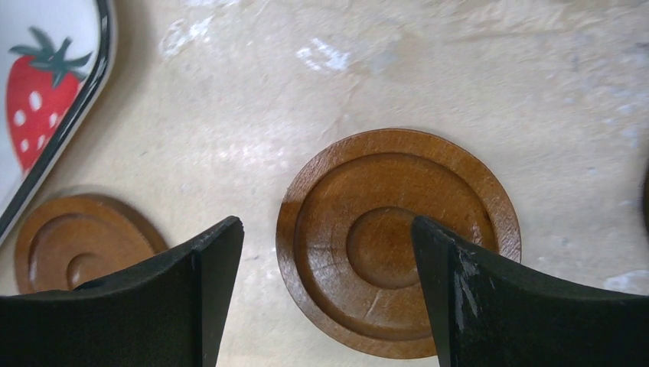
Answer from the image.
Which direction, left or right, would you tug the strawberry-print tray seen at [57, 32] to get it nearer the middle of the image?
right
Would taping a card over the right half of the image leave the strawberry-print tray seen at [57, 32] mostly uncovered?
yes
